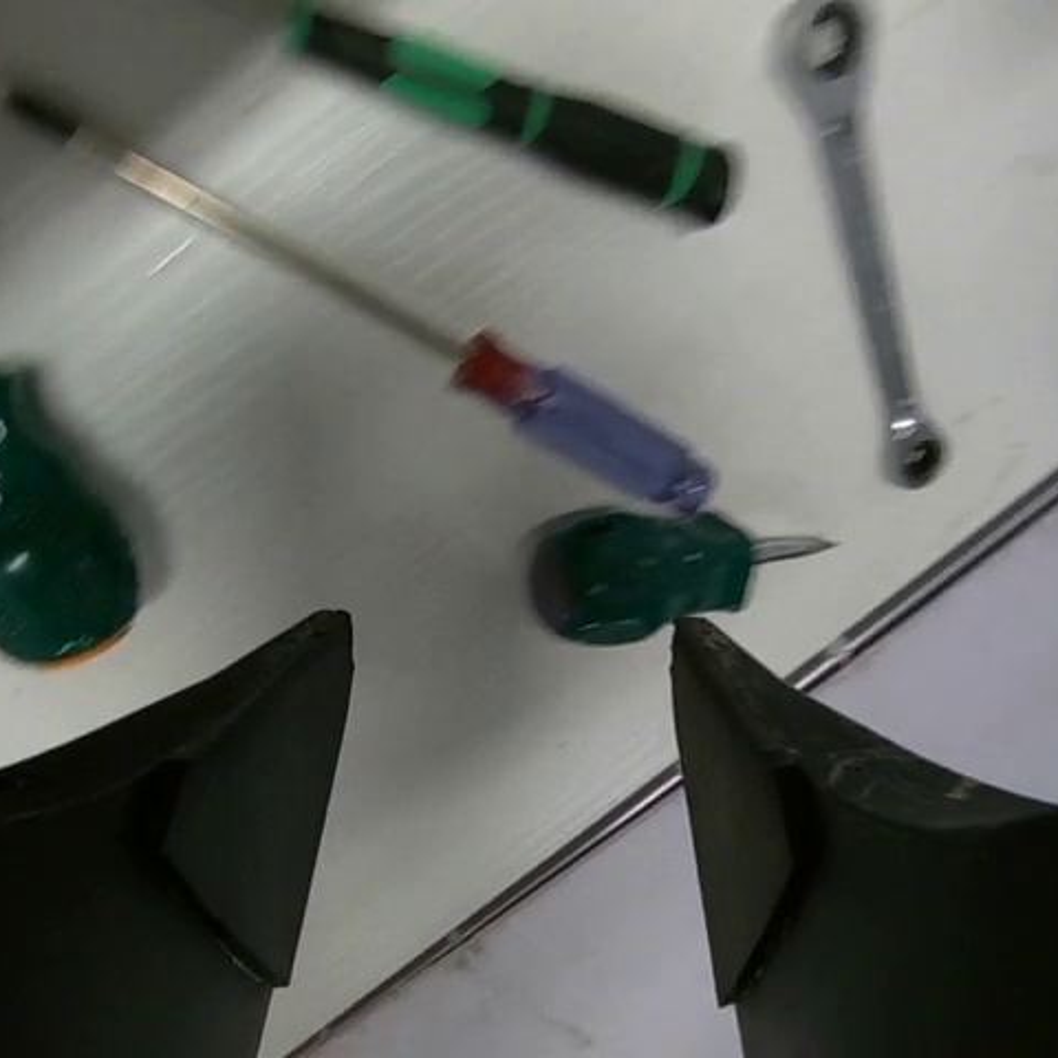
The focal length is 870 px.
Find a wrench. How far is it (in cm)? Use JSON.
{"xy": [823, 42], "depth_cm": 20.1}
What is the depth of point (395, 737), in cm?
24.5
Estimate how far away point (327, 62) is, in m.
0.166
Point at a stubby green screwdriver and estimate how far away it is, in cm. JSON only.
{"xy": [616, 574], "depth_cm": 21.4}
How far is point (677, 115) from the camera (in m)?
0.197
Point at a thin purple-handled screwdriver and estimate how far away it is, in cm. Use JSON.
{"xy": [558, 408], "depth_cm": 20.9}
